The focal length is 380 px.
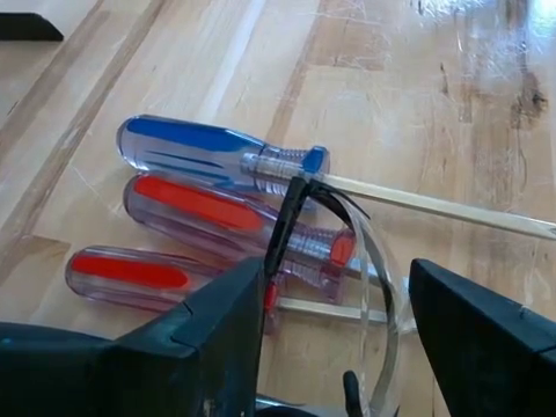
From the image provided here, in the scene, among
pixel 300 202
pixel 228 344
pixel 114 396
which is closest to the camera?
pixel 114 396

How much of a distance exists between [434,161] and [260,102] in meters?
0.103

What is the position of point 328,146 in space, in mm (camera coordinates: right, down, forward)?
(27, -33, 197)

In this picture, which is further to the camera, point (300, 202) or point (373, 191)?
point (373, 191)

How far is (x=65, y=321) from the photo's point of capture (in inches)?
6.67

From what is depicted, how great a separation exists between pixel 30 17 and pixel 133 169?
0.506 ft

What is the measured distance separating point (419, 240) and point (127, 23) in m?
0.251

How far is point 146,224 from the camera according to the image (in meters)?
0.162

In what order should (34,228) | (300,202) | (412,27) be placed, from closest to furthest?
(300,202), (34,228), (412,27)

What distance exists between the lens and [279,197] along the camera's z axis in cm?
16.2

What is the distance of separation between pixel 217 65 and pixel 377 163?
0.123 m

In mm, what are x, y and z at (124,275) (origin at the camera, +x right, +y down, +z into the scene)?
(-62, 27, 153)

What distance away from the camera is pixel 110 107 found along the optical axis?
233 mm

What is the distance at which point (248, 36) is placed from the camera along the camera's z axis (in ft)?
0.822

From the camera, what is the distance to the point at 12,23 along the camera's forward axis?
26.9 centimetres

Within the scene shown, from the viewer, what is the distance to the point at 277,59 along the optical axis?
0.235m

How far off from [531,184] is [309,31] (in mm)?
161

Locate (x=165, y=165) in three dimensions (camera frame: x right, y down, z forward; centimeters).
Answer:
(-5.3, -2.0, 17.8)

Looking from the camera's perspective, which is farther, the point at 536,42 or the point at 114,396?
the point at 536,42

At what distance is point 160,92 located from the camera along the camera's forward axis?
0.234m

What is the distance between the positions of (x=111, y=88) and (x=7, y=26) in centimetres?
10.4

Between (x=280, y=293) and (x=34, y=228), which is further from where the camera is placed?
(x=34, y=228)

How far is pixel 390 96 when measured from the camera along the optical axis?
0.209m
